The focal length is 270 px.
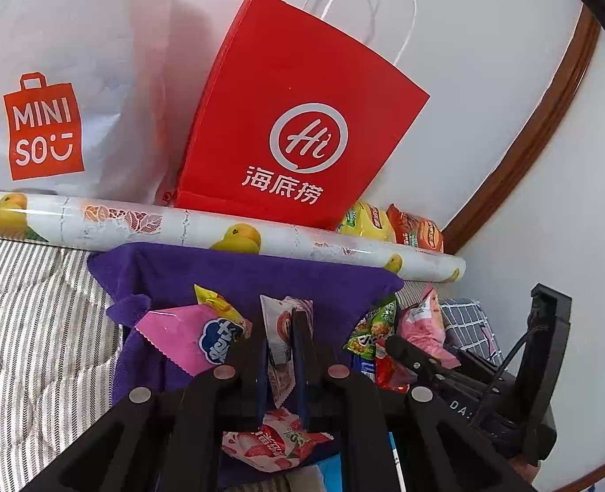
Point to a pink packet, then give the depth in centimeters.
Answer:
(190,336), 16.4 centimeters

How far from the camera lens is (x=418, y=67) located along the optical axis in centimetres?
33.8

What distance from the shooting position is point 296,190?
1.042 feet

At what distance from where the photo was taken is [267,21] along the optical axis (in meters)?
0.167

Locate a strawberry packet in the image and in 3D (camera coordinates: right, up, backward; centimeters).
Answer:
(274, 443), at (-1.7, -14.4, -16.0)

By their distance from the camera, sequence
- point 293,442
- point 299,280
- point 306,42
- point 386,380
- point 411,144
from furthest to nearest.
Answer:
point 411,144
point 299,280
point 386,380
point 306,42
point 293,442

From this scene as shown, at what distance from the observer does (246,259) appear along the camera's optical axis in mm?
279

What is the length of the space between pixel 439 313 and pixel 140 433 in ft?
0.786

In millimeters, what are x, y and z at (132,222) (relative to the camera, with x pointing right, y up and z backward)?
(-153, 22, -210)

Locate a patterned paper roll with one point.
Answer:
(195, 230)

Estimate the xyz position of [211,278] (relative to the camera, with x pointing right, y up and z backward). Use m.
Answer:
(-0.091, -0.033, -0.259)

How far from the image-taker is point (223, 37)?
0.241 m

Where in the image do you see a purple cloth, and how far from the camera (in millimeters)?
(239, 270), 277 millimeters

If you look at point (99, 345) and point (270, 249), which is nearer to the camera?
point (99, 345)

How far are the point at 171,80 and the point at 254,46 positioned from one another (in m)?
0.147

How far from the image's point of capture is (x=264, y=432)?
0.167 meters

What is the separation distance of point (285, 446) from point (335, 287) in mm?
215

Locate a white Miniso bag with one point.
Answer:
[44,89]

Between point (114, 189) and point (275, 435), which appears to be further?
point (114, 189)

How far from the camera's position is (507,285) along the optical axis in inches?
21.89

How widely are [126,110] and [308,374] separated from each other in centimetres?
22.8

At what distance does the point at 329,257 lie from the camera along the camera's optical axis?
1.103 feet
